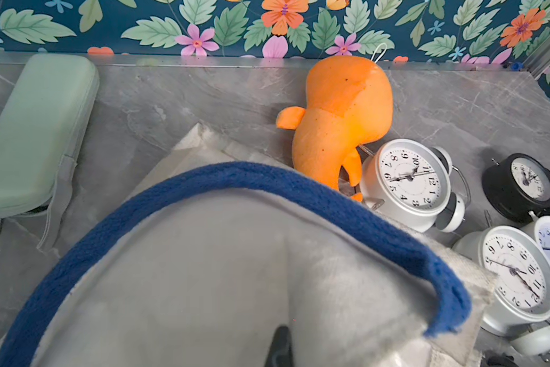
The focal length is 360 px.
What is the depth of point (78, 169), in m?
0.39
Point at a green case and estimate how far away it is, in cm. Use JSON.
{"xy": [32, 134], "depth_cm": 35.1}
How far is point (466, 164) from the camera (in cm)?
55.6
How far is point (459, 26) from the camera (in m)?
0.64
